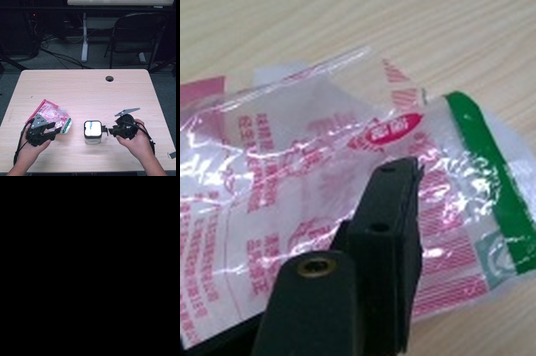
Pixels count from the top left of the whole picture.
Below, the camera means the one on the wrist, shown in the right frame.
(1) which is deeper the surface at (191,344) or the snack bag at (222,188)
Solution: The snack bag at (222,188) is the farther one.
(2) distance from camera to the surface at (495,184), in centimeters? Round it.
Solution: 15 centimeters or so.
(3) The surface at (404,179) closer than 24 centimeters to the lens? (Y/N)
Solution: Y
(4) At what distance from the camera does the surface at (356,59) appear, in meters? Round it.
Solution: I'd say 0.18 meters.
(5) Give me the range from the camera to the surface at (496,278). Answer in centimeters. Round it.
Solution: Its depth is about 13 centimeters.
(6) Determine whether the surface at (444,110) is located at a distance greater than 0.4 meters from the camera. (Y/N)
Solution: N
